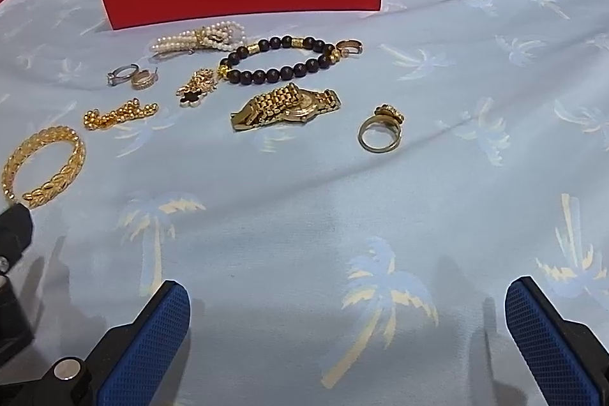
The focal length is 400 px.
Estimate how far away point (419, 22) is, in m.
0.281
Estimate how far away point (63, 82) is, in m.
0.239
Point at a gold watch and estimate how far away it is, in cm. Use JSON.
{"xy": [285, 108], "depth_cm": 19.9}
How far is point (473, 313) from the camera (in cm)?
12.9
